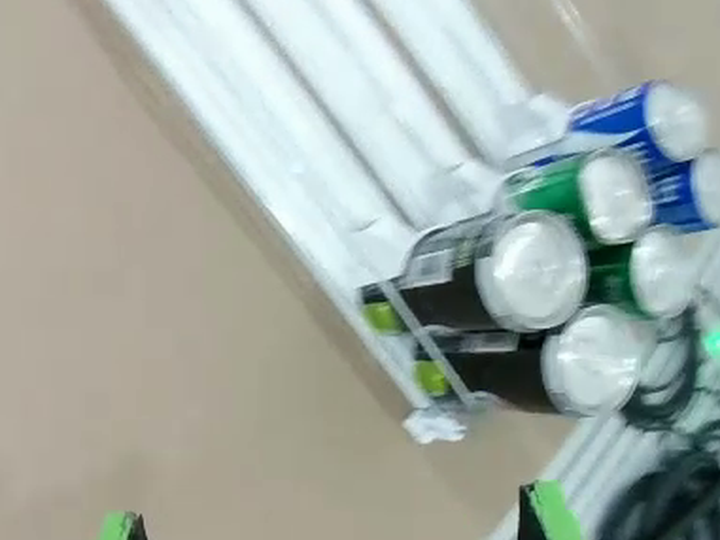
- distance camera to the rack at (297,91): 16.0 in.
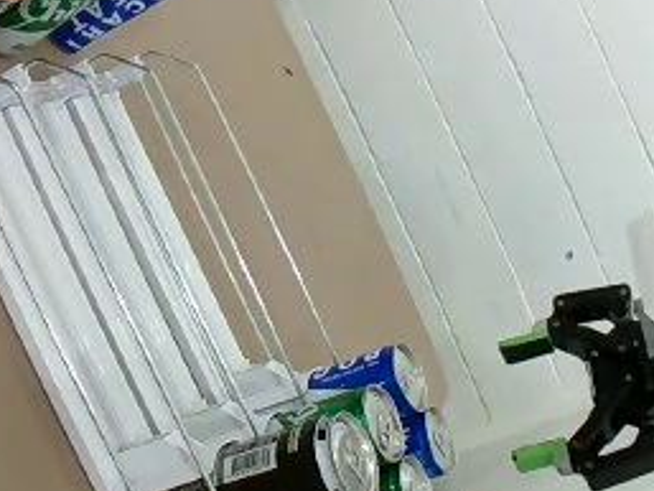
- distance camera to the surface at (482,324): 85.4 in.
